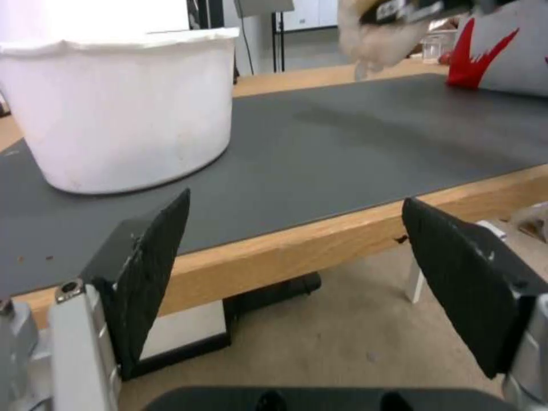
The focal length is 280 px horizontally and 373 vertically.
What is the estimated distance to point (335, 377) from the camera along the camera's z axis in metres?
0.983

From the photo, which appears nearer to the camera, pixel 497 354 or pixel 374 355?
pixel 497 354

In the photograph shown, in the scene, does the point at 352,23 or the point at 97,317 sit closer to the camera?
the point at 97,317

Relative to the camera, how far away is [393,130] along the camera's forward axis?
14.29 inches

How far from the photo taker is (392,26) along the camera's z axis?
0.314m

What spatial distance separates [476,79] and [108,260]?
61.3cm

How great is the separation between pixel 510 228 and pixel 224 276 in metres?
1.962

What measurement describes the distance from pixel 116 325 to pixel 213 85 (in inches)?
8.35

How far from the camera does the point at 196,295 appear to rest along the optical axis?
196mm

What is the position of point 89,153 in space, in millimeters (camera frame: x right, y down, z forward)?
(-154, -34, 229)

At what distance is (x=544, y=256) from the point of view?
1.390 meters

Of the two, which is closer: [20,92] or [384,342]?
[20,92]

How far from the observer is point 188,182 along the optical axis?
0.270 m

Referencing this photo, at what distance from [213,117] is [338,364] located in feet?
3.084

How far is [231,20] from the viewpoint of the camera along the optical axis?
270.8cm

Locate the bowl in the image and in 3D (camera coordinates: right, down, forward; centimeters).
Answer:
[120, 108], at (-12.0, -5.8, 21.5)

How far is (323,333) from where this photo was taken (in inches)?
43.80

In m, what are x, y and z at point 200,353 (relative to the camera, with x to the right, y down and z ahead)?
(-0.285, 0.426, 1.067)
